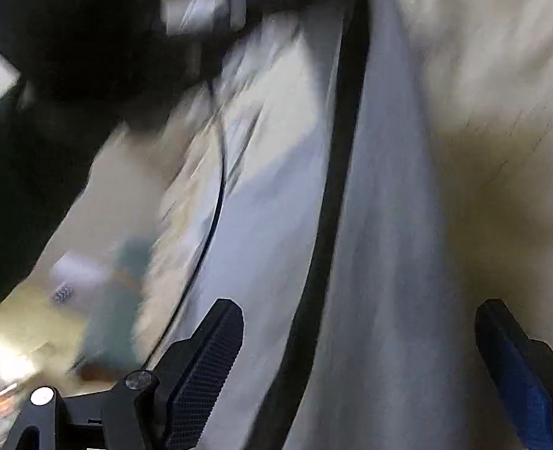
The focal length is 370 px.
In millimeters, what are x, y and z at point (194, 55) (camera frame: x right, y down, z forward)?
(-32, -60, 123)

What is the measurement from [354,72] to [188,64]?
0.060 metres

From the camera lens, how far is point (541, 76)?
0.349ft

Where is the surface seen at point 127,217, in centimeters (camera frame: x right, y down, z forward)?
(-72.7, -2.9, 170.3)

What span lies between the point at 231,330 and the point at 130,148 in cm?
175.2

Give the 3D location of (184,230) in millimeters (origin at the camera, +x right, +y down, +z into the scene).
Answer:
(-303, 20, 1190)

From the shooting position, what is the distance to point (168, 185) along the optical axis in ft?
5.730

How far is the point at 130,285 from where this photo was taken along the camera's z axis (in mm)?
1147

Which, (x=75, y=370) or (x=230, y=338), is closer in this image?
(x=230, y=338)

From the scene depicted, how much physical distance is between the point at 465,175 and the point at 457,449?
0.105m

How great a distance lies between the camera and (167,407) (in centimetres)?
7.2

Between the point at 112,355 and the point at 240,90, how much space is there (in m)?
0.784

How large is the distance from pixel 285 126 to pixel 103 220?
1501 mm

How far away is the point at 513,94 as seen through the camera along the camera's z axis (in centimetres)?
11.9

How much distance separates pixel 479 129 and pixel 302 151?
217 mm

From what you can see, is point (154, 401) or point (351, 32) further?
point (351, 32)

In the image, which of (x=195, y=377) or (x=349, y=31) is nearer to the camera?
(x=195, y=377)

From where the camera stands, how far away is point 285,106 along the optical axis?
48.1 centimetres

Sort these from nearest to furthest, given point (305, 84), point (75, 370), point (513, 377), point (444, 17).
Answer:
point (513, 377) < point (444, 17) < point (305, 84) < point (75, 370)

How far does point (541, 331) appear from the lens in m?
0.083

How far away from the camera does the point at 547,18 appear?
107 millimetres

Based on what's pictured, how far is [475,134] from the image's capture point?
13.5cm

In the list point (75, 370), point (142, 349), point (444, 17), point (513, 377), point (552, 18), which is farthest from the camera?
point (142, 349)
